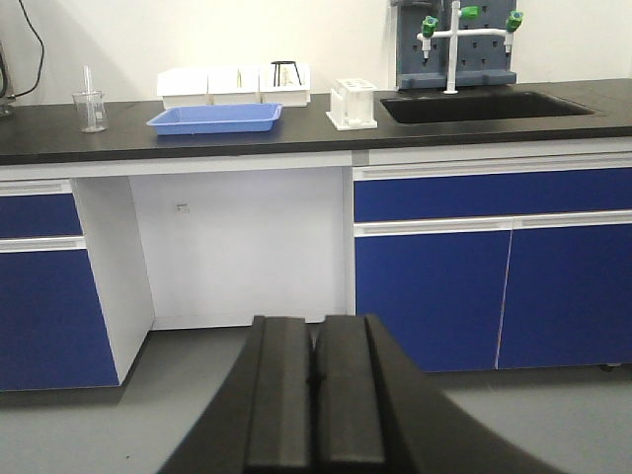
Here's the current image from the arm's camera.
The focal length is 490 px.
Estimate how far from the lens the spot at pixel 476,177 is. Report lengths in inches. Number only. 45.9
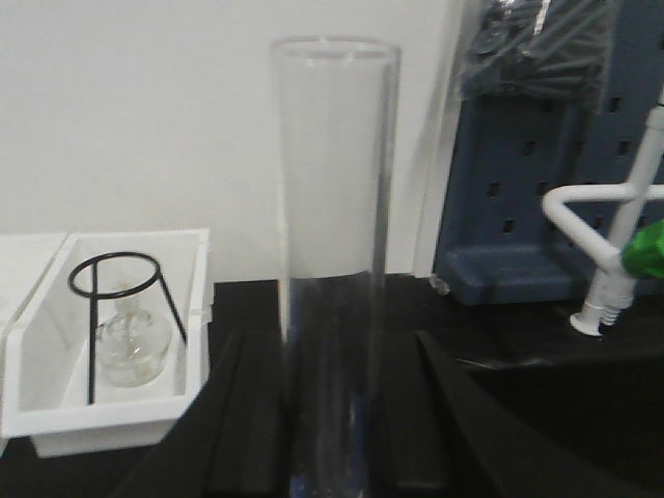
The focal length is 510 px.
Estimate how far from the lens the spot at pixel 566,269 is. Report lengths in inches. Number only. 27.6
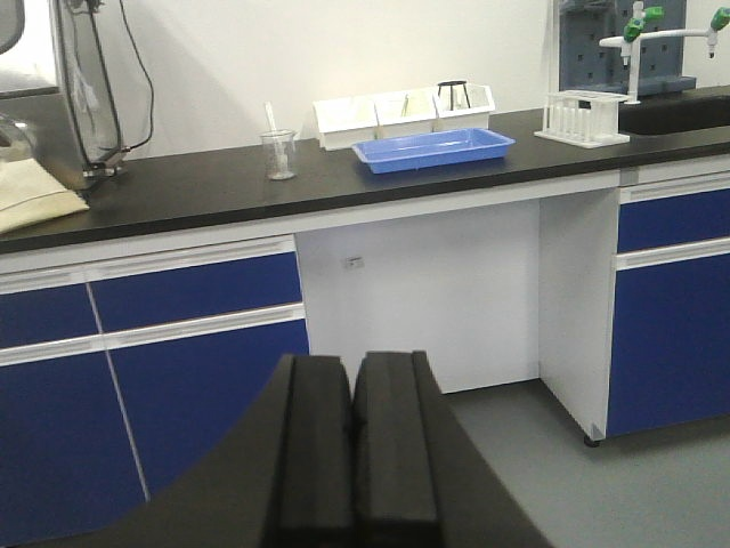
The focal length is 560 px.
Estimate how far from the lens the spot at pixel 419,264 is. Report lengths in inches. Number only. 59.8
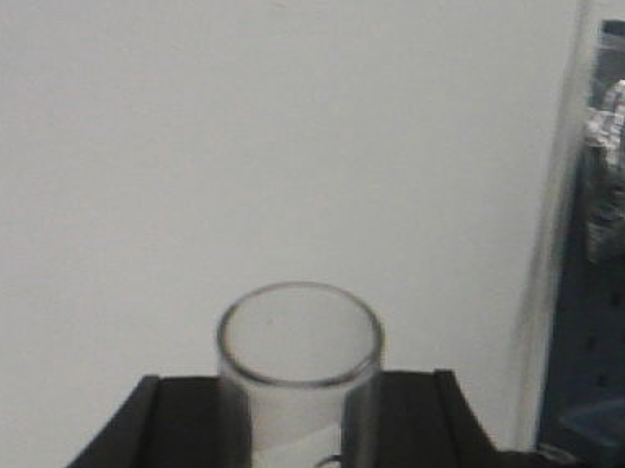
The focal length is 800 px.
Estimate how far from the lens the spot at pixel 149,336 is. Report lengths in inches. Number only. 29.4
